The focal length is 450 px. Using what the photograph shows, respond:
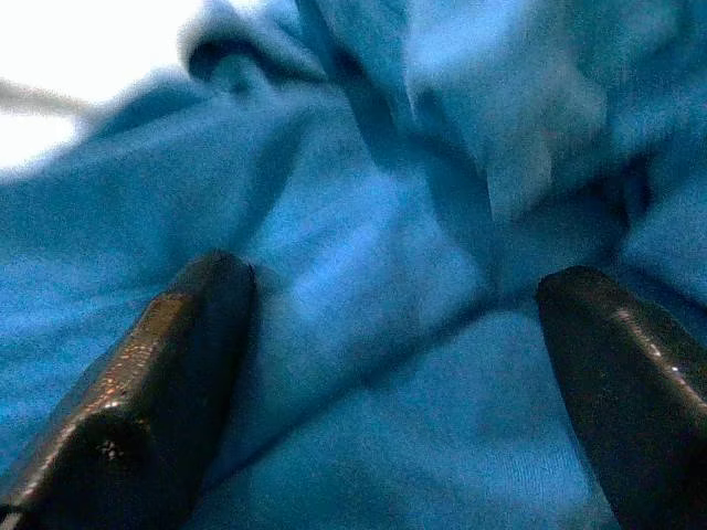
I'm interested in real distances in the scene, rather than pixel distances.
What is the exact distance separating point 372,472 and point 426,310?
0.03 metres

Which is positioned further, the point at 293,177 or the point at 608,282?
the point at 293,177

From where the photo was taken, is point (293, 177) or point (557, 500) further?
point (293, 177)

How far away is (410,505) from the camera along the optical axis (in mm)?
80

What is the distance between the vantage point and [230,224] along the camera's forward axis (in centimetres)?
10.1

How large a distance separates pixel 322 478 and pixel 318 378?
0.057ft

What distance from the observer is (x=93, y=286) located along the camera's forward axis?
0.315 feet

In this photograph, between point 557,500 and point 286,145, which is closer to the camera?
point 557,500

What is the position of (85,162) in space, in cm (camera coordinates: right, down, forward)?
(-5.8, -2.1, 9.8)

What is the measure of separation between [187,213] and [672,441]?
9.7 cm

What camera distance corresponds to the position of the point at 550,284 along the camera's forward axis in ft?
0.30

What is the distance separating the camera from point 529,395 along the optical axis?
0.301 ft

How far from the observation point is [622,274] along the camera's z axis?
10.3 cm

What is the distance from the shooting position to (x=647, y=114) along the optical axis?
0.09 m

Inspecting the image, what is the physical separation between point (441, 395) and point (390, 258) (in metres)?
0.03

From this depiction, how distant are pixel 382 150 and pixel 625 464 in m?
0.08

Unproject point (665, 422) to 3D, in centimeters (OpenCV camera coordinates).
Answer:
(4.5, 2.3, 6.4)

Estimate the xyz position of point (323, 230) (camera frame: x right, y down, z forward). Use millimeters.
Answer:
(-7, -7, 102)

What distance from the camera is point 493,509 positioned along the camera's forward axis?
0.08 meters

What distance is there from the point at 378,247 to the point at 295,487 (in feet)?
0.16

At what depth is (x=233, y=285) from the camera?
9.1cm
